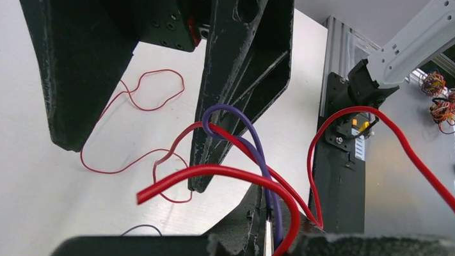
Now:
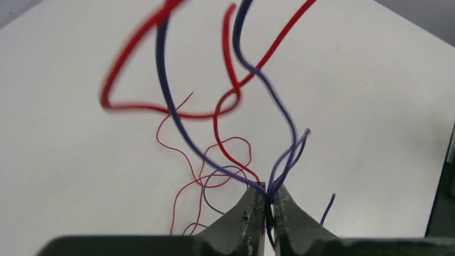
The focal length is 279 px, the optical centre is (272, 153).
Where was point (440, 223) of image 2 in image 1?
[321, 165]
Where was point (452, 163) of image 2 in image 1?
[324, 116]
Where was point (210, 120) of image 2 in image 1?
hidden
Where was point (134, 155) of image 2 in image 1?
[5, 149]
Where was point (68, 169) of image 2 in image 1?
out of view
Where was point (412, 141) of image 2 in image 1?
[292, 102]
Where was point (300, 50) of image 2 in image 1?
hidden
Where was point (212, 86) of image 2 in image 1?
hidden
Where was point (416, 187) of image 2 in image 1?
[300, 139]
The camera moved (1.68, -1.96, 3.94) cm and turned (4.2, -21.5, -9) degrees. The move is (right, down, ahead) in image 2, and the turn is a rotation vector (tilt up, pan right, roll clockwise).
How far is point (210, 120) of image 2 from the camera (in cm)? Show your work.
Same point in image 1: hidden, so can't triangulate
Depth by eye: about 42.0 cm
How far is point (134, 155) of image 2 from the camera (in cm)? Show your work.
Same point in image 1: (5, 149)
Lens distortion: too large to triangulate
Depth by eye: about 37.8 cm
